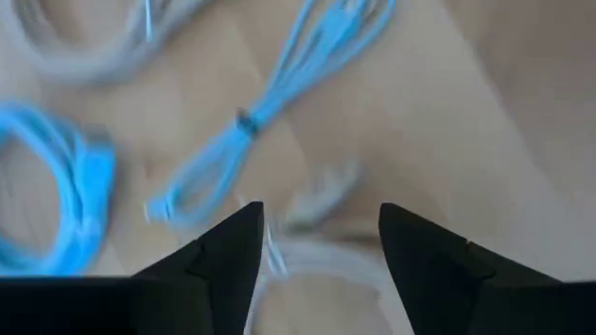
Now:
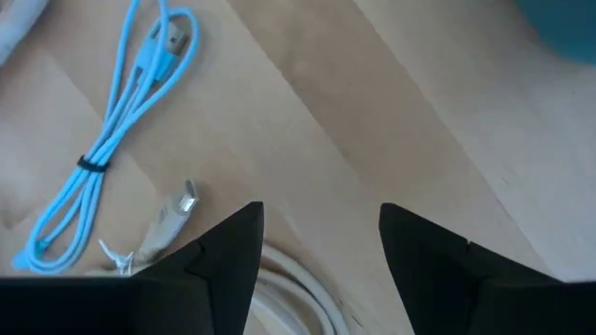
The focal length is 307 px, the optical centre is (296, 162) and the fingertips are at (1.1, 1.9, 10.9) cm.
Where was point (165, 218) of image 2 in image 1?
[321, 191]
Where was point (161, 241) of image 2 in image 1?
[310, 214]
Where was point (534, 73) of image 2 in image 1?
out of view
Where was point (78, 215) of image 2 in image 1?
[220, 174]
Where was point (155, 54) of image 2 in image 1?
[344, 22]
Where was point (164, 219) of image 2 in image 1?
[320, 191]
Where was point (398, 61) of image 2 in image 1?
out of view
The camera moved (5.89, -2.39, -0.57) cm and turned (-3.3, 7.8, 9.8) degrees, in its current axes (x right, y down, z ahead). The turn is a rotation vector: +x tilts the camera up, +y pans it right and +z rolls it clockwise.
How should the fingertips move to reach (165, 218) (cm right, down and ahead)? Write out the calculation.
In image 1: (321, 191)
Lens distortion: small
With the camera's turn undone = (321, 191) rotated by (3.3, -7.8, -9.8) degrees = (282, 172)
Disparity in x = 282 - 165 = 117 px
Pixels from centre = 282 - 296 = -14 px
Depth = (focal length · move right - pixels from centre · move ahead) / disparity = (307 · 5.89 - (-14) · (-0.57)) / 117 = (1808.23 - 7.98) / 117 = 1800.25 / 117 = 15.4 cm
Right of the camera = (x - centre x) · depth / focal length = (165 - 296) · 15.4 / 307 = -6.6 cm
Down from the camera = (y - centre y) · depth / focal length = (218 - 162) · 15.4 / 307 = 2.8 cm
Offset = (right, down, depth) - fingertips = (-6.6, 2.8, 15.4) - (1.1, 1.9, 10.9) = (-7.7, 0.9, 4.5) cm
Between the fingers? no
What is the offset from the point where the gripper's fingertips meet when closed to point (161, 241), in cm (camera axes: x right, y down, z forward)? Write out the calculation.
In image 1: (310, 214)
Lens distortion: small
With the camera's turn undone = (310, 214) rotated by (3.3, -7.8, -9.8) degrees = (275, 197)
Disparity in x = 275 - 161 = 114 px
Pixels from centre = 275 - 296 = -21 px
Depth = (focal length · move right - pixels from centre · move ahead) / disparity = (307 · 5.89 - (-21) · (-0.57)) / 114 = (1808.23 - 11.97) / 114 = 1796.26 / 114 = 15.8 cm
Right of the camera = (x - centre x) · depth / focal length = (161 - 296) · 15.8 / 307 = -6.9 cm
Down from the camera = (y - centre y) · depth / focal length = (241 - 162) · 15.8 / 307 = 4.1 cm
Offset = (right, down, depth) - fingertips = (-6.9, 4.1, 15.8) - (1.1, 1.9, 10.9) = (-8.0, 2.2, 4.9) cm
Between the fingers? no
